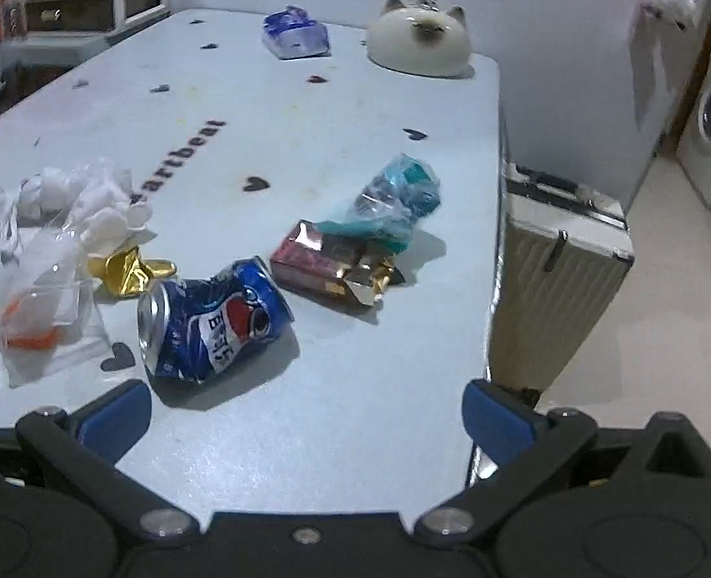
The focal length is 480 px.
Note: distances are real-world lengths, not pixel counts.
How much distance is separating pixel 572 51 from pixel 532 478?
3.184 ft

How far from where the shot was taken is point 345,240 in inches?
15.25

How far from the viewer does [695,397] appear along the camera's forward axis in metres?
1.270

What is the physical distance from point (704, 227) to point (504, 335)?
1788mm

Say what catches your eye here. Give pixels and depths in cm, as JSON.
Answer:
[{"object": "can", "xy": [212, 321], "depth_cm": 29.3}]

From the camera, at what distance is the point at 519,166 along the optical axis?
989mm

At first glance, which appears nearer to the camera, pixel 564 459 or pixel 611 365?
pixel 564 459

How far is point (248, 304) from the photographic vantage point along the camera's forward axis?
0.991ft

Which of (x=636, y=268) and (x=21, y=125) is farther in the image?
(x=636, y=268)

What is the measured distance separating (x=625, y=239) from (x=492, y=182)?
513 mm

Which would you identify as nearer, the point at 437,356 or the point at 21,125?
the point at 437,356

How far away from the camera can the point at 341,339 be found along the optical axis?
1.166 ft

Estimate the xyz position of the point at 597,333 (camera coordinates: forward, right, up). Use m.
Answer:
(1.417, 0.786, -0.148)

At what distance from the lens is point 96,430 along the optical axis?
9.4 cm

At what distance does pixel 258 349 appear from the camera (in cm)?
32.9

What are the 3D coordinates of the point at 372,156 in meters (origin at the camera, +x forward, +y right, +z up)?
(0.538, 0.021, 0.152)

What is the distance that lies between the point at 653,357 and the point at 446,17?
1279 mm

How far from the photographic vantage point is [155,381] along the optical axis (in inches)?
12.11
